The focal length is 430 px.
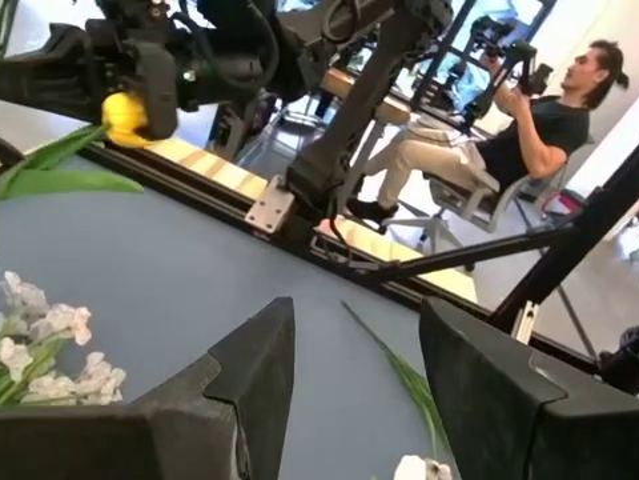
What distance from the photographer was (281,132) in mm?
3082

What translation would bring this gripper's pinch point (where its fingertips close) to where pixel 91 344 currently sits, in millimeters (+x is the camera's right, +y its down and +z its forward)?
(-242, 86, 325)

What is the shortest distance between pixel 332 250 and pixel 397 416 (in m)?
0.291

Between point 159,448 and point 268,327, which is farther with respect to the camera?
point 268,327

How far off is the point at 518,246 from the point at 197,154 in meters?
0.581

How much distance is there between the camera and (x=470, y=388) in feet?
0.256

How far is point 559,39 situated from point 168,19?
4.832 metres

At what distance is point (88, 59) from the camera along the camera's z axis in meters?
0.277

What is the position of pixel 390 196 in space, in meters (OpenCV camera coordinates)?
(0.464, -0.282, 2.828)

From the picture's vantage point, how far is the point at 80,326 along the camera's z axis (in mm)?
392

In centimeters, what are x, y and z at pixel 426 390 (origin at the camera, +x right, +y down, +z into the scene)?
(13.7, 19.2, 54.9)

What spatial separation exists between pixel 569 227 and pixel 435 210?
2.518 metres

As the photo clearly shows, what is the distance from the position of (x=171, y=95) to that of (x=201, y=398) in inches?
9.60

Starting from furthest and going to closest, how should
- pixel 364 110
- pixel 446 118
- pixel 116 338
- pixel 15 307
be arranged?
pixel 446 118 → pixel 364 110 → pixel 116 338 → pixel 15 307

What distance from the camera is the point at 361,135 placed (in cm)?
61.5

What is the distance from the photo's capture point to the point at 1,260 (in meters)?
0.470

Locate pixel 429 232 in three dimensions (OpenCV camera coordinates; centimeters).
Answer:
(73.2, -4.8, 288.2)

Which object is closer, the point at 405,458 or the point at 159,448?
the point at 159,448

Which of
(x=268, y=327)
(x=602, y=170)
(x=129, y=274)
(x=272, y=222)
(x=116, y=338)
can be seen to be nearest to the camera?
(x=268, y=327)

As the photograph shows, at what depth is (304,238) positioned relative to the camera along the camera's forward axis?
2.276 feet

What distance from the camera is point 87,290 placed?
1.590ft

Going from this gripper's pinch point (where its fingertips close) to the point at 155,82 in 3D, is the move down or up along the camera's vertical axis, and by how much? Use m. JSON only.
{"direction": "up", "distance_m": 0.114}

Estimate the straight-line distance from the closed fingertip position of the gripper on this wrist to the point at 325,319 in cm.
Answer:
50.5

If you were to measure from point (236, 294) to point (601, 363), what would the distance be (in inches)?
26.03

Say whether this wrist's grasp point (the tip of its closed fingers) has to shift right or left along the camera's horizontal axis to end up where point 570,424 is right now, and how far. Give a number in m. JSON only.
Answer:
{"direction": "right", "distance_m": 0.021}

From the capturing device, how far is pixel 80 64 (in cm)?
28.0

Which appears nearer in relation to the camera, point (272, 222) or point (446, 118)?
point (272, 222)
